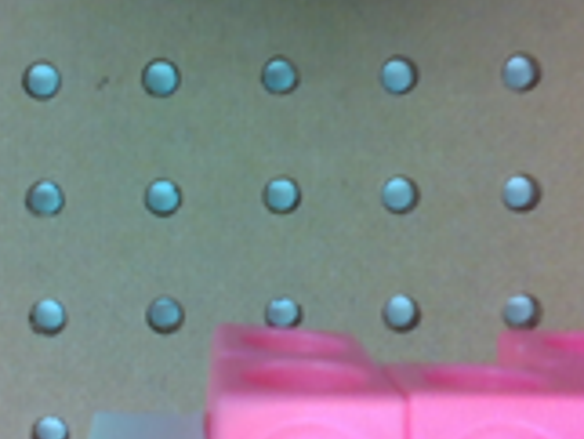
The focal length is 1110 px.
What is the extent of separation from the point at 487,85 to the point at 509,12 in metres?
0.015

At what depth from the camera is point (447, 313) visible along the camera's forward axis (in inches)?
9.32

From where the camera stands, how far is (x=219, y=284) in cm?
23.2

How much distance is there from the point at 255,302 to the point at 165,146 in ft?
0.123

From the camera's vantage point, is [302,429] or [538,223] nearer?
[302,429]

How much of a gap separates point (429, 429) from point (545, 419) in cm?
1.2

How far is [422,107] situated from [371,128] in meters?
0.011

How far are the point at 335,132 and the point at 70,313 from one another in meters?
0.067

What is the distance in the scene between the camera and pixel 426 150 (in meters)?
0.233

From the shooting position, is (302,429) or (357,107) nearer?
(302,429)

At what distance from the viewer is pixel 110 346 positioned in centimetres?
23.0

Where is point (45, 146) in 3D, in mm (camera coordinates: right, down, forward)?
(-51, -15, 225)

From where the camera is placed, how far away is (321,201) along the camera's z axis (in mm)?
232

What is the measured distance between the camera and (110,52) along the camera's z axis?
22.5 centimetres

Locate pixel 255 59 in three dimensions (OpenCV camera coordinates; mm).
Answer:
(-7, -33, 228)

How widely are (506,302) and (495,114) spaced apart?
3.9 centimetres

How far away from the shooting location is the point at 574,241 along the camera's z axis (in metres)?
0.238

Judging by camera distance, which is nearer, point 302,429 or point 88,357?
point 302,429

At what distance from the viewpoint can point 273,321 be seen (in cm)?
23.3

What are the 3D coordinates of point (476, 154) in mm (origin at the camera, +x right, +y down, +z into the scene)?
(38, -14, 234)

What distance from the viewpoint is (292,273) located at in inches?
9.17
